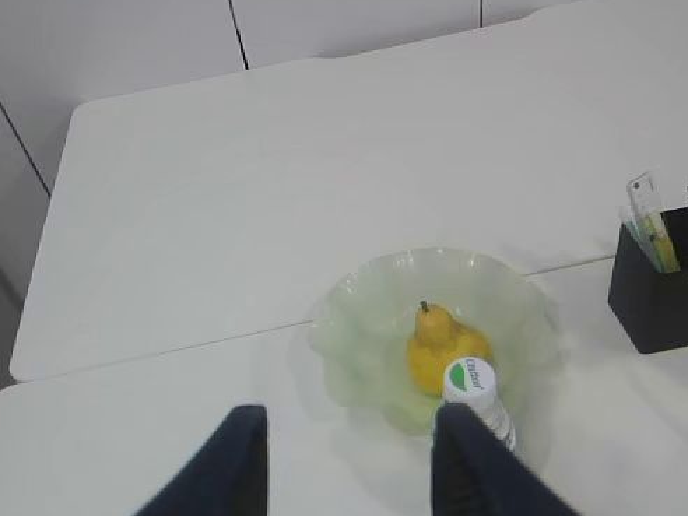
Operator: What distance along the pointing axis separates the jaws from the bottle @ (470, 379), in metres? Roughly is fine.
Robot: 0.26
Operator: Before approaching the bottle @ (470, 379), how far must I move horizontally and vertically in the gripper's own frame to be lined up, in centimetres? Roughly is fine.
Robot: right 8, then down 14
